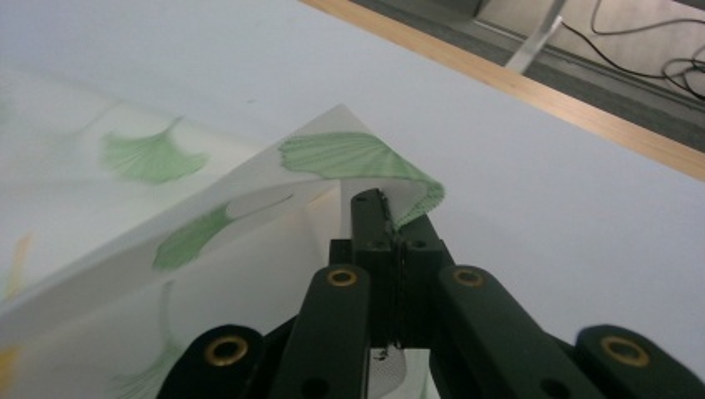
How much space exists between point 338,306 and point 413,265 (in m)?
0.024

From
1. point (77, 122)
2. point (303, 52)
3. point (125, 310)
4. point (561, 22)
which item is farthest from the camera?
point (561, 22)

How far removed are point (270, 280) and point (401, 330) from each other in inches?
5.11

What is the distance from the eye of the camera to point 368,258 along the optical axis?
86 millimetres

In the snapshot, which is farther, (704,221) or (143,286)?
(704,221)

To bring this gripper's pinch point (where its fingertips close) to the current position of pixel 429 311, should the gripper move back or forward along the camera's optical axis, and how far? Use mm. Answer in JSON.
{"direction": "back", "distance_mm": 28}

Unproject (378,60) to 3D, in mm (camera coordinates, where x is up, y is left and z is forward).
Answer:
(118, -23, 308)

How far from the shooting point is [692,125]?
4.258 ft

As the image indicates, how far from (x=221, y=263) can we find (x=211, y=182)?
0.182ft

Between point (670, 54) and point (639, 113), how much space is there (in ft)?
1.496

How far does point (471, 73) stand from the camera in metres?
0.325

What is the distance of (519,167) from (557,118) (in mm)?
68

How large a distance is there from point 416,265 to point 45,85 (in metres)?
0.316

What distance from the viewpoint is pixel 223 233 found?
0.209m

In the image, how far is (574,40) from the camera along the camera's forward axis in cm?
151.0

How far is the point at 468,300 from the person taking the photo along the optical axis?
6.9 centimetres

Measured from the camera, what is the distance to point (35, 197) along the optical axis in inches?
8.43

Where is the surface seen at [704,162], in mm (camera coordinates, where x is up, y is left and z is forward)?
(29, -281, 287)

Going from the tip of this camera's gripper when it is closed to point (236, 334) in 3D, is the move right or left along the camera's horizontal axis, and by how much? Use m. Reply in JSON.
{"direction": "left", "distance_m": 0.029}

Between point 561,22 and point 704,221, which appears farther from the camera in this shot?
point 561,22

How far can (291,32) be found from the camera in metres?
0.321

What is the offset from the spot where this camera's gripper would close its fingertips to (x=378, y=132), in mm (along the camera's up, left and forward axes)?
(55, -10, 152)

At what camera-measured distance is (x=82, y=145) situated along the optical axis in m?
0.237

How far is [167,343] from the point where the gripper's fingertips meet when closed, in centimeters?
13.9

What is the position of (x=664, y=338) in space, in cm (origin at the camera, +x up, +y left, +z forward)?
(-7.9, -17.7, 20.4)

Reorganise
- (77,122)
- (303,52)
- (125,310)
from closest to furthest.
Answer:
1. (125,310)
2. (77,122)
3. (303,52)

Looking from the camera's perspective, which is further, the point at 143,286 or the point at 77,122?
the point at 77,122
